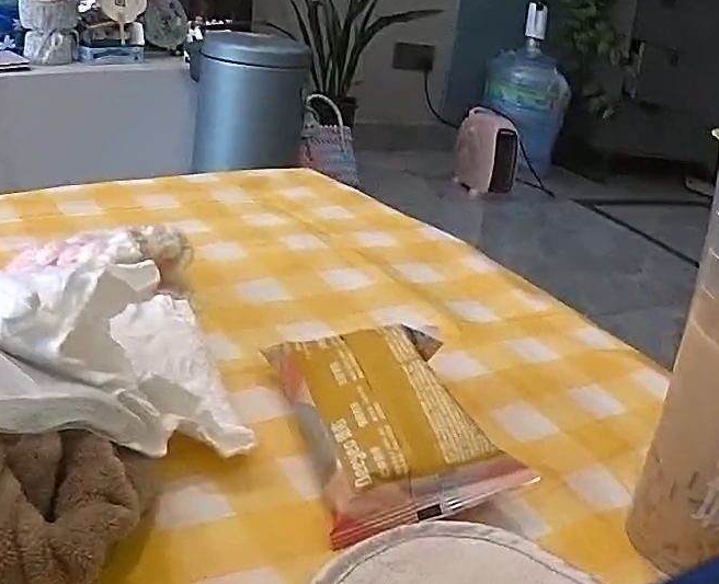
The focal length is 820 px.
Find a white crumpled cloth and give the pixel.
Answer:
(110, 340)

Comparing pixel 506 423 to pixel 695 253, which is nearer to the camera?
pixel 506 423

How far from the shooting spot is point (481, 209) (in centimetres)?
223.6

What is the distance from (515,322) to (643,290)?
1535 millimetres

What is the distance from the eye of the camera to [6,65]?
1613mm

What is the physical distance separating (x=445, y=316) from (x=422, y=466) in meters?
0.199

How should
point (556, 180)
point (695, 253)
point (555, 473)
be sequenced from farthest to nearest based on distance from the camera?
point (556, 180)
point (695, 253)
point (555, 473)

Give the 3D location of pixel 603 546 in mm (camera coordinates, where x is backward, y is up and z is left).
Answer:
(-334, -103, -109)

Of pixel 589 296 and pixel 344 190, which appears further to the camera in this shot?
pixel 589 296

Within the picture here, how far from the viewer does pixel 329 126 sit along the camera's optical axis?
203.9 centimetres

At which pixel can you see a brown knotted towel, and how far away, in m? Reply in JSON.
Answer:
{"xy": [23, 515], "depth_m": 0.213}

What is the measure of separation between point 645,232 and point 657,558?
2.262 metres

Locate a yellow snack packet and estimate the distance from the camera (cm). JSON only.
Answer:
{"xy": [386, 418], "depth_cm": 33.0}

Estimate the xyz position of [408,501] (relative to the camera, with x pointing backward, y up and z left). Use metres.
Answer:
(-0.311, -0.079, -0.020)

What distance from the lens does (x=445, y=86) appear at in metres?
2.712

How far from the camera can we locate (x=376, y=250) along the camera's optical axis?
1.939 ft

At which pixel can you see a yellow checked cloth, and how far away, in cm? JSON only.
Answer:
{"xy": [243, 251], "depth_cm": 54.3}

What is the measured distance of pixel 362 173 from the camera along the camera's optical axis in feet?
7.596

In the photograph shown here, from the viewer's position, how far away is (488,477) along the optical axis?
323mm

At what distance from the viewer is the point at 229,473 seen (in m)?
0.326

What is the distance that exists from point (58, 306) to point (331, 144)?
178.0cm
